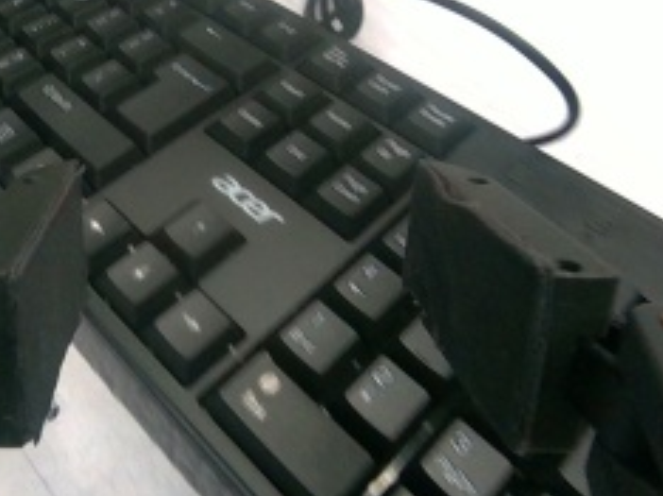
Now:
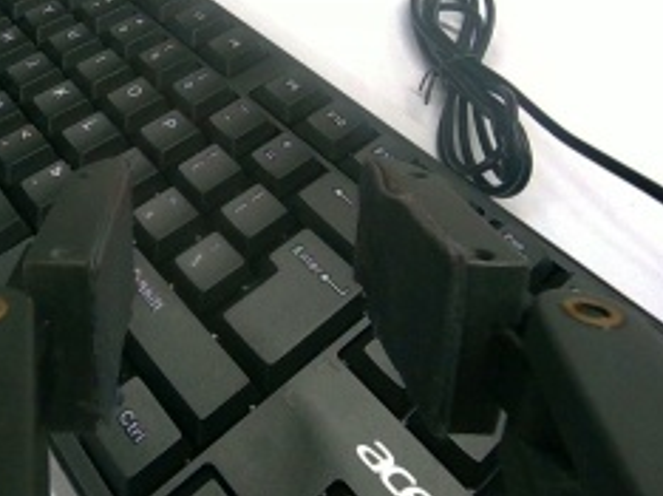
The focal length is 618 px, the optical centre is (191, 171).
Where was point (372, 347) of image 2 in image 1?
[229, 121]
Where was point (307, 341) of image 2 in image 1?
[180, 121]
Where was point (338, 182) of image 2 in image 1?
[211, 25]
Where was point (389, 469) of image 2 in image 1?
[237, 192]
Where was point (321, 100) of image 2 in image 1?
out of view
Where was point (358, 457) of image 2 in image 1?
[215, 187]
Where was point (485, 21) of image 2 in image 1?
out of view
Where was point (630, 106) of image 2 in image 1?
out of view
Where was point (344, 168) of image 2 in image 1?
[218, 19]
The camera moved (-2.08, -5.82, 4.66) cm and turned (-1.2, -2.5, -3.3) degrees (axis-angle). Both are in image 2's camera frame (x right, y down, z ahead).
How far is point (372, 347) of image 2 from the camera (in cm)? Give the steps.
Match in image 1: (229, 121)
Lens distortion: small
Corrected for the turn = (229, 121) rotated by (1.2, 2.5, 3.3) degrees = (259, 111)
Shift in y = 111 - 347 = -236 px
Pixels from centre = 111 - 171 = -60 px
Depth = (focal length · move down - pixels from centre · move ahead) / shift = (618 · (-5.82) - (-60) · 4.66) / (-236) = (-3596.76 - (-279.6)) / (-236) = -3317.16 / (-236) = 14.1 cm
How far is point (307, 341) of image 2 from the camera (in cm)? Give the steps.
Match in image 1: (180, 121)
Lens distortion: small
Corrected for the turn = (180, 121) rotated by (1.2, 2.5, 3.3) degrees = (210, 108)
Shift in y = 108 - 341 = -233 px
Pixels from centre = 108 - 171 = -63 px
Depth = (focal length · move down - pixels from centre · move ahead) / shift = (618 · (-5.82) - (-63) · 4.66) / (-233) = (-3596.76 - (-293.58)) / (-233) = -3303.18 / (-233) = 14.2 cm
